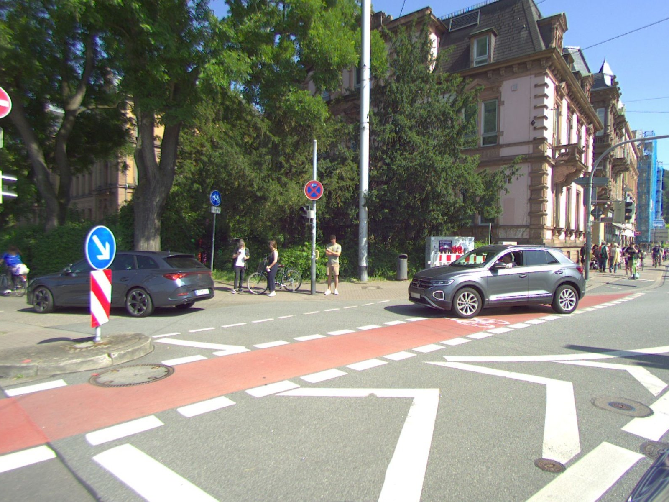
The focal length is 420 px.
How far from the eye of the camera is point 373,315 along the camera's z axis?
30.5 feet

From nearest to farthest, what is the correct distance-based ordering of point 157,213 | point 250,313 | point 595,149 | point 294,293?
point 250,313
point 294,293
point 157,213
point 595,149

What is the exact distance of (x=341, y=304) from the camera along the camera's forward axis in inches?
449

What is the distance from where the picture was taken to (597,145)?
33.8 m

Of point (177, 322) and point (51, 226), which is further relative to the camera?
point (51, 226)

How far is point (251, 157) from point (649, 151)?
77.7m

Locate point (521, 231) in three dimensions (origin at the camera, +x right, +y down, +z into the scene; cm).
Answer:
(911, -89, 1999)

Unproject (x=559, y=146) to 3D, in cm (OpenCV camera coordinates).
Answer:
(1126, -503, 2042)

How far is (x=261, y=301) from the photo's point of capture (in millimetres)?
12603

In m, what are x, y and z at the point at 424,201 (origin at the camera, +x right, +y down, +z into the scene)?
(3.55, -1.86, 16.32)

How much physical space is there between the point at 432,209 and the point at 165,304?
33.5ft

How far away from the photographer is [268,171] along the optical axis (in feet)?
52.4

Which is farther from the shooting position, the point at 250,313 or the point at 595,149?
the point at 595,149

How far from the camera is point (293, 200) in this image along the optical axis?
48.3 feet

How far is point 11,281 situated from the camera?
14594 millimetres

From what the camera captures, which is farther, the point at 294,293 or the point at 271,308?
the point at 294,293

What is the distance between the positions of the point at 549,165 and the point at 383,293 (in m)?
11.7

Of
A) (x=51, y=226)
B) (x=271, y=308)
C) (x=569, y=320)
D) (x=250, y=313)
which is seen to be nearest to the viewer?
(x=569, y=320)

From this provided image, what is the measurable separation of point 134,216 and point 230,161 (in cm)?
471

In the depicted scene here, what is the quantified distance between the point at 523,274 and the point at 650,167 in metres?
76.9

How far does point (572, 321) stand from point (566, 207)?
56.1ft

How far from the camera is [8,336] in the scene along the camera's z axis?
23.9 ft

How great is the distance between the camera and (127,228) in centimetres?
1886
